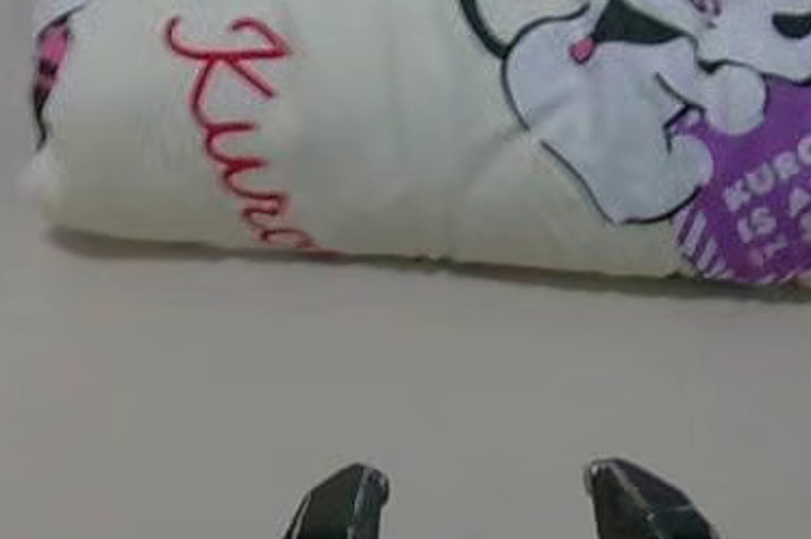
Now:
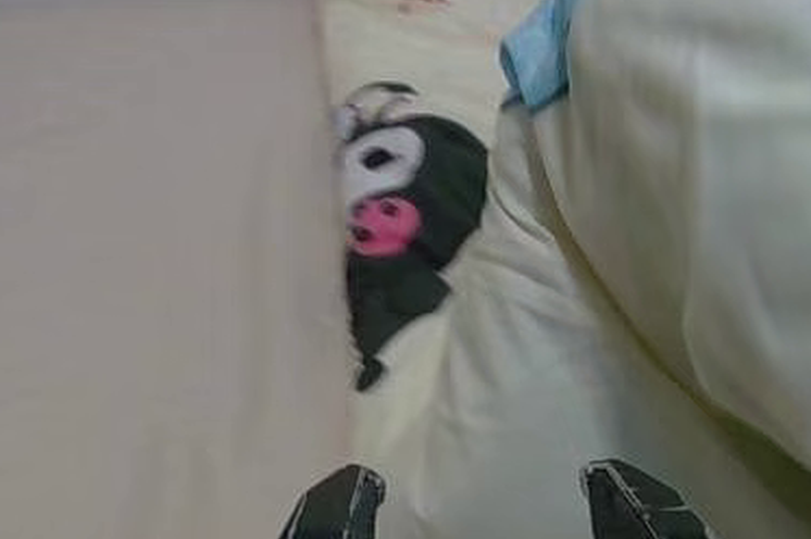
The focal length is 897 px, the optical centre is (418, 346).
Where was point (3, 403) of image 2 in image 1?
out of view
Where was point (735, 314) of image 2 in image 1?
moved
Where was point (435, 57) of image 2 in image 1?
out of view
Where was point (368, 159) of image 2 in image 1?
out of view
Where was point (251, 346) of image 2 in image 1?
out of view
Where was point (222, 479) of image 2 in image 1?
out of view
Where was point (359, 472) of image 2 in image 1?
on the gripper
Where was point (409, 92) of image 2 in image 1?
out of view
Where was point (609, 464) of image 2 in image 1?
on the gripper
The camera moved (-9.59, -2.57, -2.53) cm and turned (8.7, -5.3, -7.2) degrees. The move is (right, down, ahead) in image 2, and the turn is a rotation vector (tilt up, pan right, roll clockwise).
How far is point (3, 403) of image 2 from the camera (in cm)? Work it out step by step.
In image 1: out of view, so can't triangulate
Depth by eye ≈ 45.7 cm
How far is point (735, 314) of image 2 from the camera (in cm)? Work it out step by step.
In image 1: it moved, so can't triangulate
Depth by eye ≈ 21.3 cm
